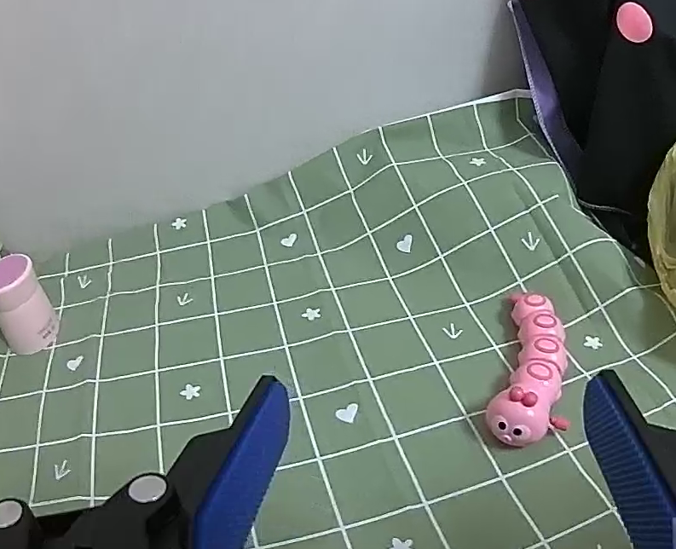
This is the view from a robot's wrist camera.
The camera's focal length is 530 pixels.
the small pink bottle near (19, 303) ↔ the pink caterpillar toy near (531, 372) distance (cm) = 36.6
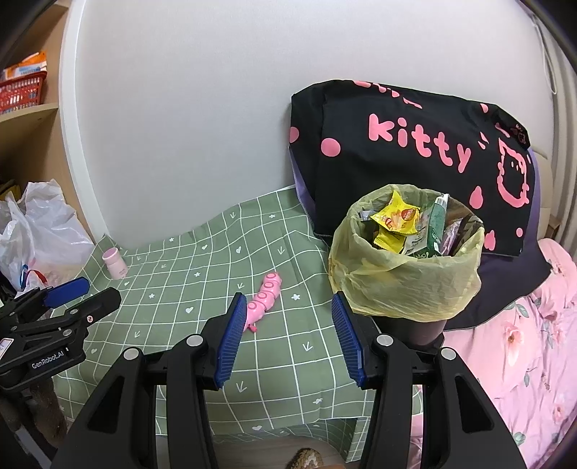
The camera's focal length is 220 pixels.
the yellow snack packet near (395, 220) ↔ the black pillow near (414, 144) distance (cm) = 19.0
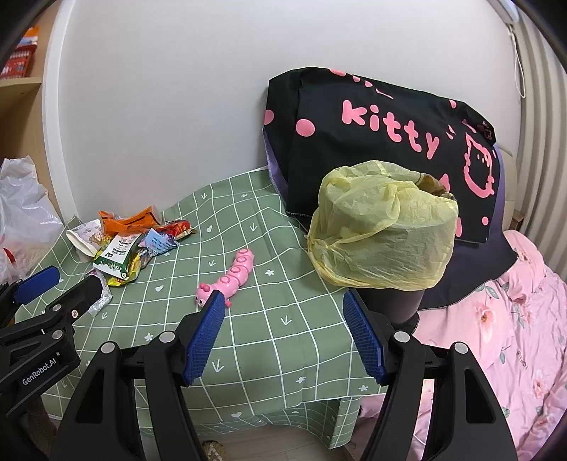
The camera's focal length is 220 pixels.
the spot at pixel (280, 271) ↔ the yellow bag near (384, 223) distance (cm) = 17.9
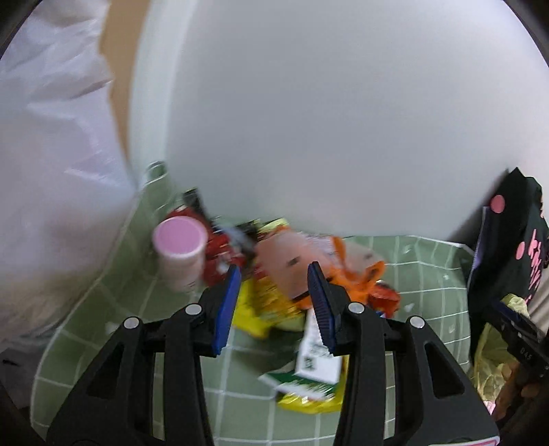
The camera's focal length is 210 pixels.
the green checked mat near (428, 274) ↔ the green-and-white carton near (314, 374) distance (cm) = 26.2
